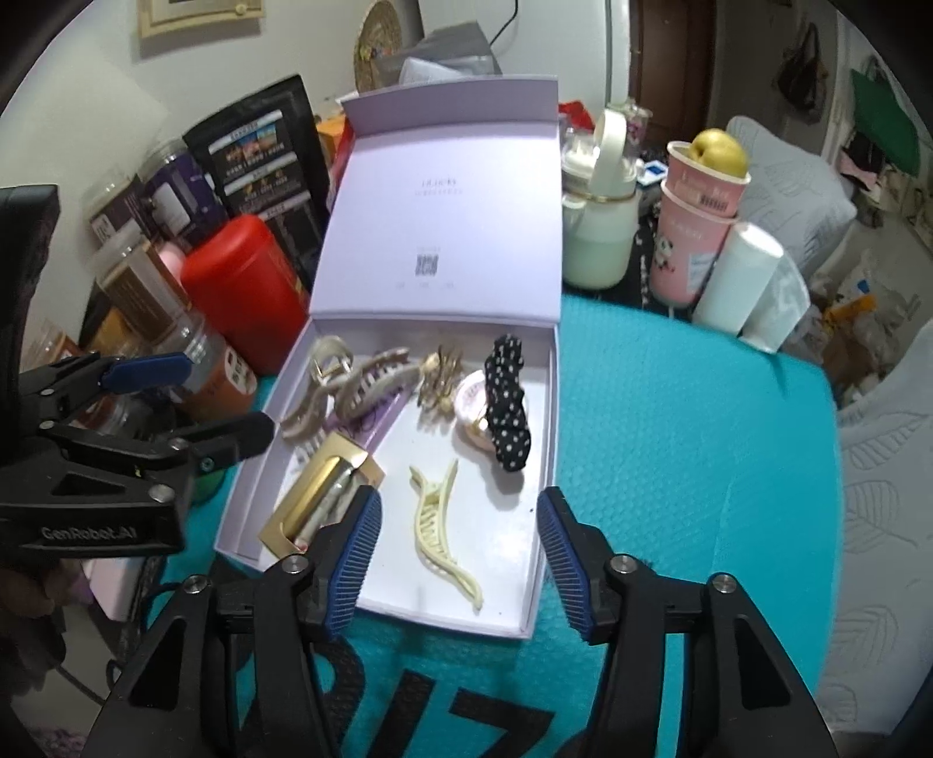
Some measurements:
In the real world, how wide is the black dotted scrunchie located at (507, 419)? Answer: 2.4 centimetres.
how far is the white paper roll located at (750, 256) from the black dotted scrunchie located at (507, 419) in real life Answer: 27.6 centimetres.
